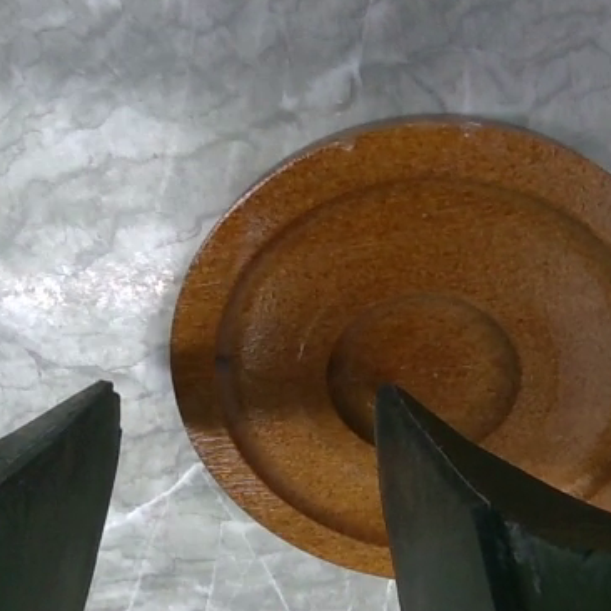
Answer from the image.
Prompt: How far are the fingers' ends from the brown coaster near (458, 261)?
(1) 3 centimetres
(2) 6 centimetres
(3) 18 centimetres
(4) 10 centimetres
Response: 2

